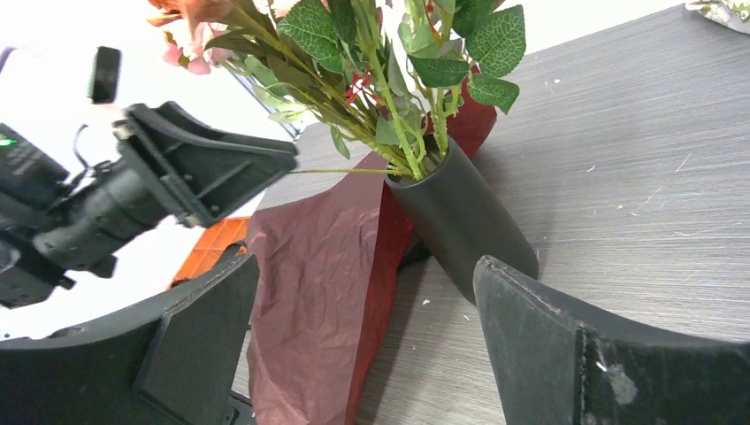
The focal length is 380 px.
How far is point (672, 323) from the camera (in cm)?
34.1
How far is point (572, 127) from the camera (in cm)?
54.4
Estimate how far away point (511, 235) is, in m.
0.393
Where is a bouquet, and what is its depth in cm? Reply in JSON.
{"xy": [313, 46], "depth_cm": 18.5}
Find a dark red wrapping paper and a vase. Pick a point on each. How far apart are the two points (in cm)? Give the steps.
Dark red wrapping paper: at (329, 239), depth: about 71.5 cm
Vase: at (467, 229), depth: about 35.7 cm
Offset in the image plane: about 17.0 cm
Depth offset = 71.5 - 35.7 = 35.8 cm
Straight-line distance = sqrt(offset in the image plane^2 + depth offset^2) = sqrt(17.0^2 + 35.8^2) = 39.6 cm
